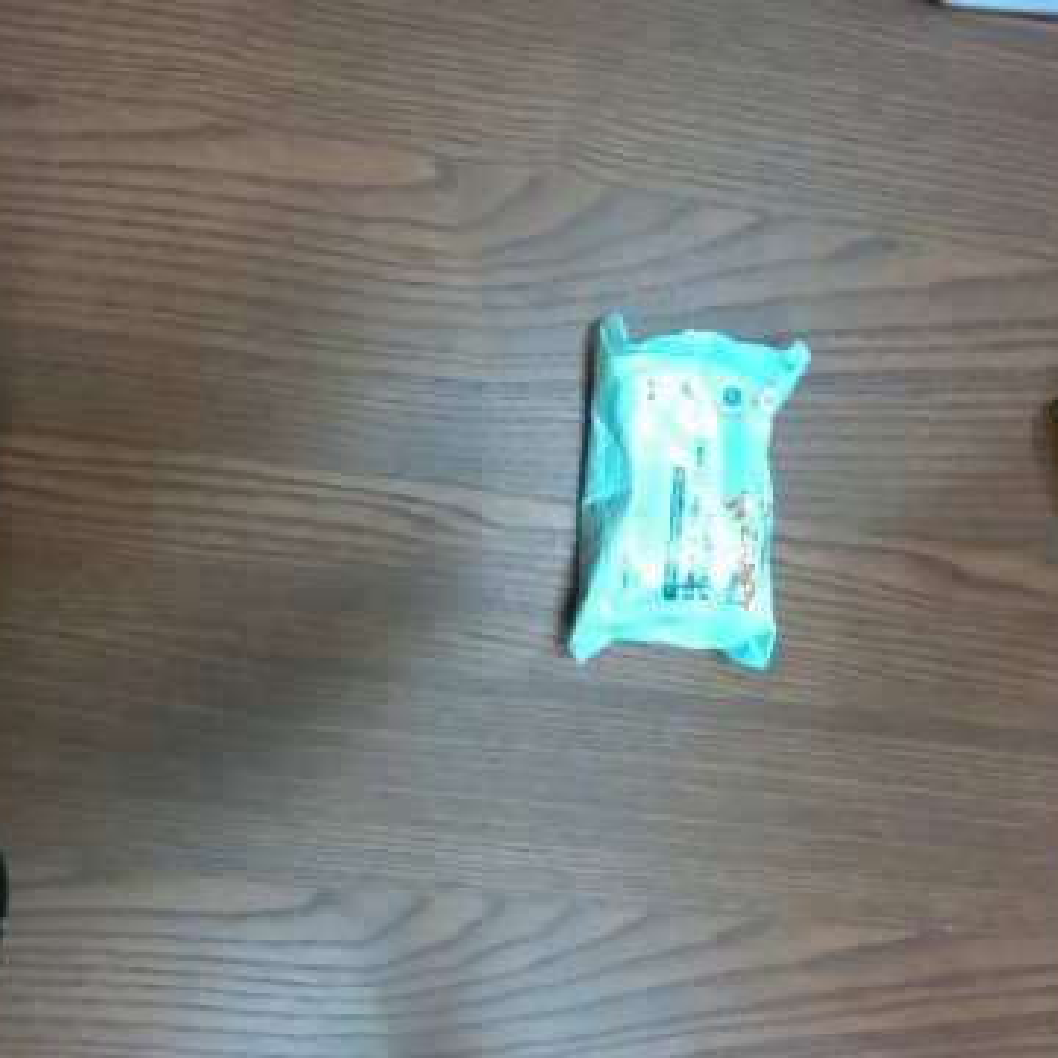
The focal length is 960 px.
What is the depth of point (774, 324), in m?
0.379
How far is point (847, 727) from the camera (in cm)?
39.3
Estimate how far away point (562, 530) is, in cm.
37.5
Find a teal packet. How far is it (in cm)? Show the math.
Location: (695, 386)
Edges: (666, 643), (705, 334)
Span in the image = sqrt((705 - 666)^2 + (643 - 334)^2) = 311 px
True span ≈ 11.6 cm
Distance = focal length * true span / span in the image = 960 * 11.6 / 311 = 35.8 cm
